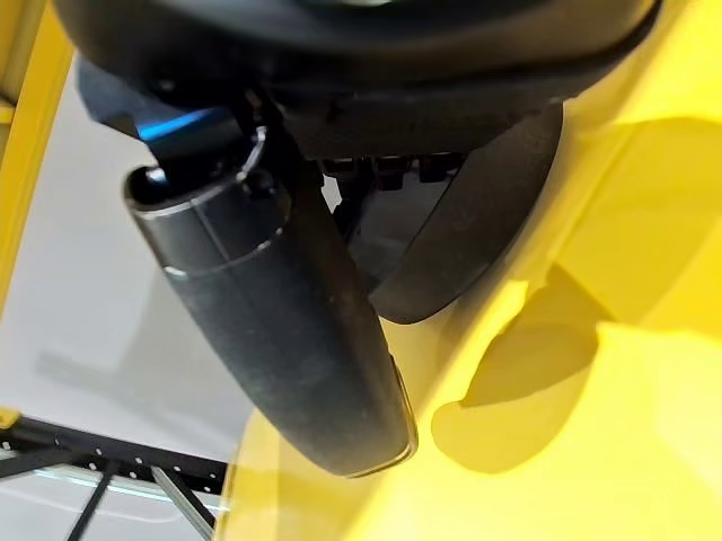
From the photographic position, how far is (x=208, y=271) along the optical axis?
5.2cm

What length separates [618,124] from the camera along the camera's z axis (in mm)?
115

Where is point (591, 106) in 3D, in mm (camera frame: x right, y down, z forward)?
(85, -64, 125)

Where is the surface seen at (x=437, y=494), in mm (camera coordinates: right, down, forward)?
(29, 81, 130)

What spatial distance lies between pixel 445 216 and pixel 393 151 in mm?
57

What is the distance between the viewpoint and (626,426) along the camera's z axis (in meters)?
0.086

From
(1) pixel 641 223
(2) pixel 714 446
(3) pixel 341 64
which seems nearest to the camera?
(3) pixel 341 64

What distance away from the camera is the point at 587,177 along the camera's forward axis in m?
0.118

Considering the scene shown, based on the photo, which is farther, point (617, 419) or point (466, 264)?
point (466, 264)

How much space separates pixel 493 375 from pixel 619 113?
10.0 centimetres

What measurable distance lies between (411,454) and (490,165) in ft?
0.304

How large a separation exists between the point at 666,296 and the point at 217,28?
0.368 feet

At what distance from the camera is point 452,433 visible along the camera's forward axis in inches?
5.21

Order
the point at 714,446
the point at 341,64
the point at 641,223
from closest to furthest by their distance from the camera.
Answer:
the point at 341,64 → the point at 714,446 → the point at 641,223

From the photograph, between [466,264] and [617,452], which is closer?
[617,452]

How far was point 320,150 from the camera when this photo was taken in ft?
0.202

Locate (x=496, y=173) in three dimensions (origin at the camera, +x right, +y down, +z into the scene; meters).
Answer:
(0.046, -0.036, 0.115)

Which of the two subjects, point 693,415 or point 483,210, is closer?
point 693,415

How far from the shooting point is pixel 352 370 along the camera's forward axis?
0.067 m

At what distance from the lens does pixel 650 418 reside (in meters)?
0.082

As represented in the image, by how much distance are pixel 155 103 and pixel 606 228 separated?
122 millimetres

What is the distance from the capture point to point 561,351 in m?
0.107
